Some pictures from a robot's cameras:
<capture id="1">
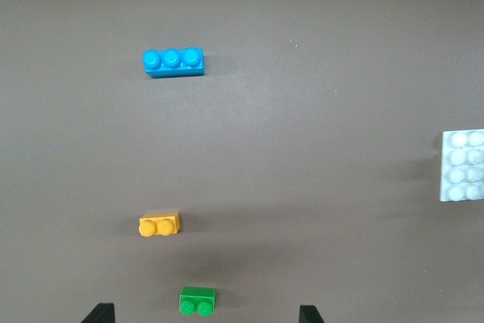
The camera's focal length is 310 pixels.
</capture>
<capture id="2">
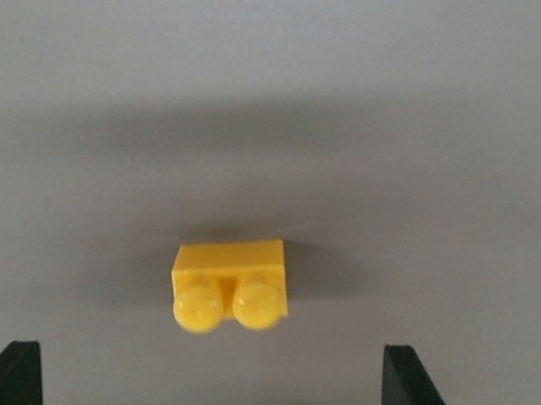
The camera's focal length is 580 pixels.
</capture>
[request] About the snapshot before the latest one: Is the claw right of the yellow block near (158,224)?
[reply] Yes
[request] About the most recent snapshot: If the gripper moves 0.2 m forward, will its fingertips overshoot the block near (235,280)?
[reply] Yes
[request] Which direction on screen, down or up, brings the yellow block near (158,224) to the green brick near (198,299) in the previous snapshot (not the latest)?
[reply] Down
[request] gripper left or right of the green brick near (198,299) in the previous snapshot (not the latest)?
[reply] Right
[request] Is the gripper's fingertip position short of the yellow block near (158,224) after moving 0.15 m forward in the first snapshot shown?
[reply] Yes
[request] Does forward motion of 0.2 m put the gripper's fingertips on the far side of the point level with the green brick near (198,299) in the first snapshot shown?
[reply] No
